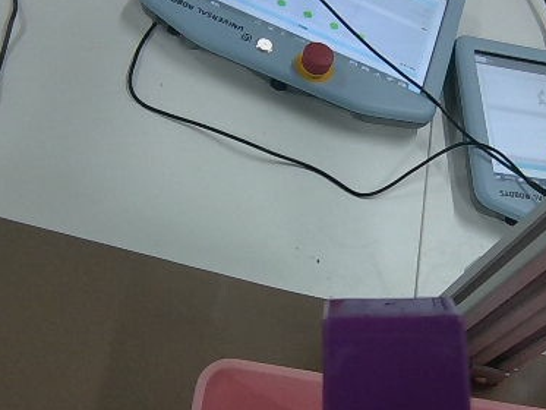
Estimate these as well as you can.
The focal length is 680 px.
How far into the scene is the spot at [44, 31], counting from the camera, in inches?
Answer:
roughly 25.3 inches
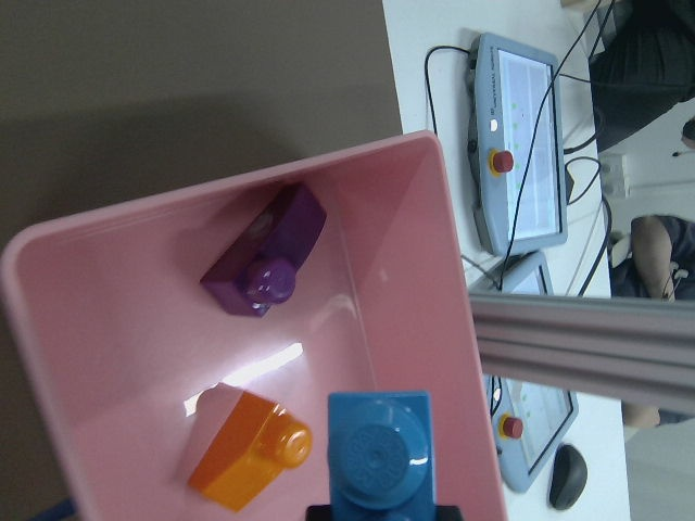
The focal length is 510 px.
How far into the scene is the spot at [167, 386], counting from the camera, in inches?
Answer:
roughly 11.8 inches
